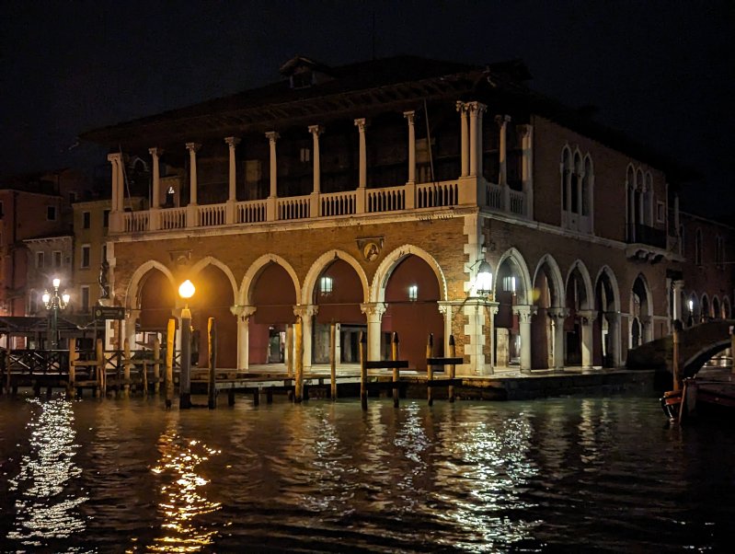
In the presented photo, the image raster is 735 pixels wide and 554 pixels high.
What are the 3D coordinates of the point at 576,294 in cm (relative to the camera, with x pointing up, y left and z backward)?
(-53, -612, -3011)

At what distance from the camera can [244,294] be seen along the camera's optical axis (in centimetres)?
2847

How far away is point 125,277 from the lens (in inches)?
1210

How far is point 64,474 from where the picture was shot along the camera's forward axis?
12516mm

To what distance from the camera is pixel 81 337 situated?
36500mm

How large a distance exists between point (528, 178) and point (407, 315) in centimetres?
478

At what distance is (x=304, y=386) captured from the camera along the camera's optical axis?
2362cm

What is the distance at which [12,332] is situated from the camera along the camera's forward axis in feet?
104

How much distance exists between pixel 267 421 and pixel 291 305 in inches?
337

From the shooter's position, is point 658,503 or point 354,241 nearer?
point 658,503

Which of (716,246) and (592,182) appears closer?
(592,182)

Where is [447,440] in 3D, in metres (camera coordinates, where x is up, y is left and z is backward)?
(-2.56, -1.25, -16.09)

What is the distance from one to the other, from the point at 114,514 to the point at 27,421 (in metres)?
10.4

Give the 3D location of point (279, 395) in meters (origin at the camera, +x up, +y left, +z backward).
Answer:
(-3.05, 2.28, -26.50)

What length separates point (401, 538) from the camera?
29.6ft

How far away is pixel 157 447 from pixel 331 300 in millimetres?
12338

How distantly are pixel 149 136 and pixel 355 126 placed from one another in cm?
678

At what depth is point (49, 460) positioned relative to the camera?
13.8 meters

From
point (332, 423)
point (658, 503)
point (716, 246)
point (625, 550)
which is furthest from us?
point (716, 246)

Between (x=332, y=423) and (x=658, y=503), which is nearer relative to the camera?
(x=658, y=503)

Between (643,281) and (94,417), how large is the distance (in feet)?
66.5

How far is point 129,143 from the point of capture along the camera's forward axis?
31047 mm

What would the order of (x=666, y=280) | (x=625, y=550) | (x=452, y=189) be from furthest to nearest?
(x=666, y=280) > (x=452, y=189) > (x=625, y=550)
